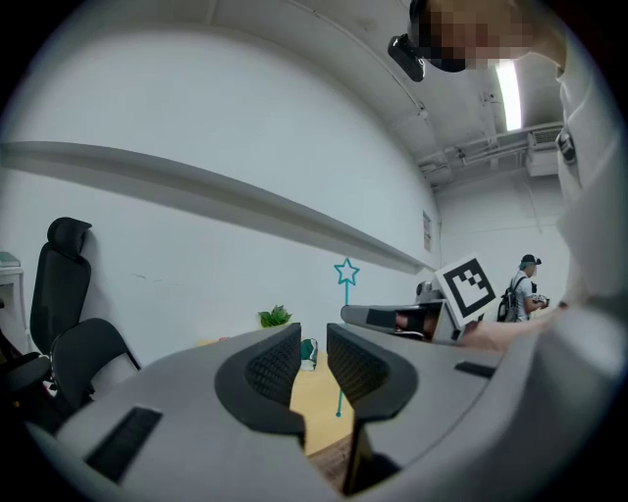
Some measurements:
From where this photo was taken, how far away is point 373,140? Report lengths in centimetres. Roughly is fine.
126 centimetres

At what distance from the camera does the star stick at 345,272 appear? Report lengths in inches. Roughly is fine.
44 inches

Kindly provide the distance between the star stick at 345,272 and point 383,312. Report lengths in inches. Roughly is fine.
38 inches

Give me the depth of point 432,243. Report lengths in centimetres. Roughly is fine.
210 centimetres

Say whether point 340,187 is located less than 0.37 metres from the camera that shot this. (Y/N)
N

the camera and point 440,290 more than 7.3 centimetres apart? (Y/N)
Y

